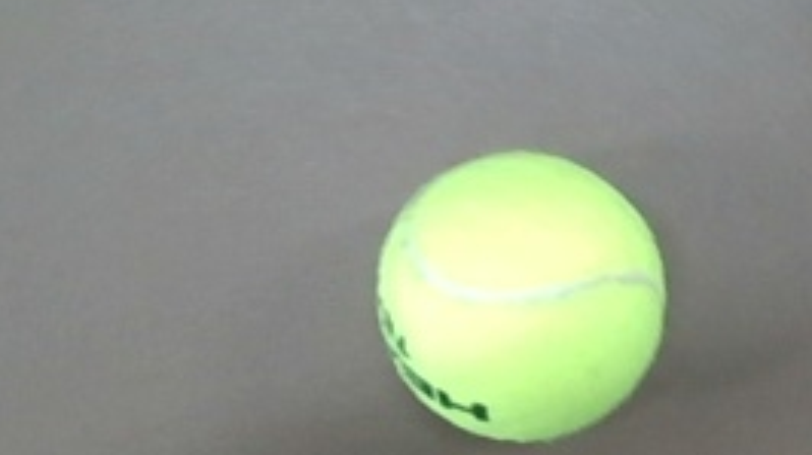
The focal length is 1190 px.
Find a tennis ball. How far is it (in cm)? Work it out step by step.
Location: (520, 294)
Endpoints: (522, 154), (522, 441)
Size in the image = 441 - 154 = 287 px
True size ≈ 6.1 cm
Distance from the camera = focal length · true size / size in the image = 1190 · 6.1 / 287 = 25.3 cm
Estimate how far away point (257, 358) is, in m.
0.298
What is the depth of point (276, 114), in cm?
29.2
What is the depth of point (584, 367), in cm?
24.3
